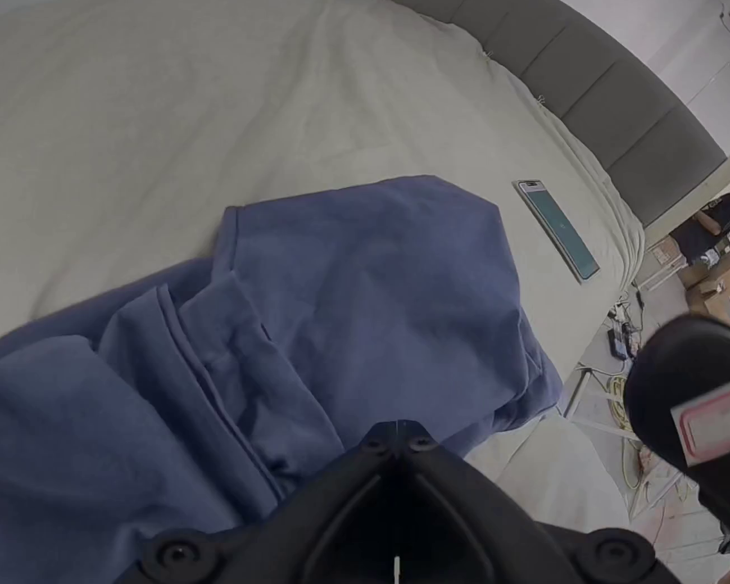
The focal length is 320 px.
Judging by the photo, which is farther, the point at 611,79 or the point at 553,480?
the point at 611,79

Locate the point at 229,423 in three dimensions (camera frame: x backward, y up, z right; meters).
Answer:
(-0.114, -0.052, -0.055)

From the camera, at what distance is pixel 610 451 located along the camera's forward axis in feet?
3.22

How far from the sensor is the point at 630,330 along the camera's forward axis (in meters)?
1.33

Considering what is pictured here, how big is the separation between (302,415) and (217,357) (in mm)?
43

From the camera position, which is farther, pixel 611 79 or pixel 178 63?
pixel 611 79

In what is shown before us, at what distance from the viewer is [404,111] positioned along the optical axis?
0.35 m

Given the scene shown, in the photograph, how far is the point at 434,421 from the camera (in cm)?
14.8

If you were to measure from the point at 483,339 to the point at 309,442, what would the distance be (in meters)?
0.11

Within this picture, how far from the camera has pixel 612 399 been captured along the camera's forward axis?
1007 mm

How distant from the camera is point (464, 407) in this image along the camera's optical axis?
0.518 feet

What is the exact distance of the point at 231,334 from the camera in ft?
0.42

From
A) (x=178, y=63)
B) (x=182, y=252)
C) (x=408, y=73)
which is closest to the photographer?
(x=182, y=252)

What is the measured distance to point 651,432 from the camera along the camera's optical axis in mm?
55

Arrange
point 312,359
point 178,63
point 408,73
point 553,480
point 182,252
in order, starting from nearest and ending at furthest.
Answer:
point 312,359 → point 182,252 → point 553,480 → point 178,63 → point 408,73

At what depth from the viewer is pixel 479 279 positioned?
6.98 inches

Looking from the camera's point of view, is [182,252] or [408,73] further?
[408,73]

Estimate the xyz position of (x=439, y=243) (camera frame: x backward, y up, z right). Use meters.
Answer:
(-0.181, 0.028, 0.043)

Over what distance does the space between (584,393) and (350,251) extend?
120.3 centimetres

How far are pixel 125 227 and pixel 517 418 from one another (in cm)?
27.3

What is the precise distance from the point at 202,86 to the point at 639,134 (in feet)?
2.59

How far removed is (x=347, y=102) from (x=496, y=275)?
248 millimetres

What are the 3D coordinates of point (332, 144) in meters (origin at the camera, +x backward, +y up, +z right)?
(-0.260, 0.128, -0.030)
